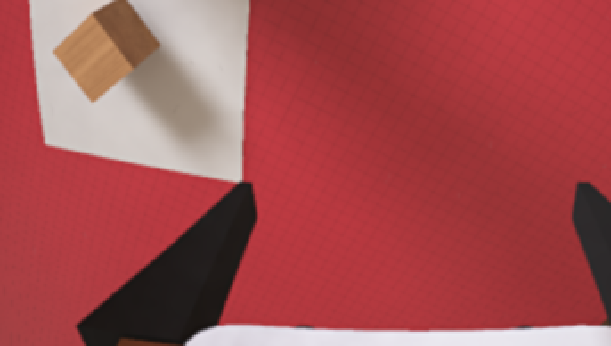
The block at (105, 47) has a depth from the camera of 0.42 m.
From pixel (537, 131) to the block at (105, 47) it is 0.35 m.
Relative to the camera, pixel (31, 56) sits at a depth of 0.50 m.
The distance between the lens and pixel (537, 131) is 0.45 m.
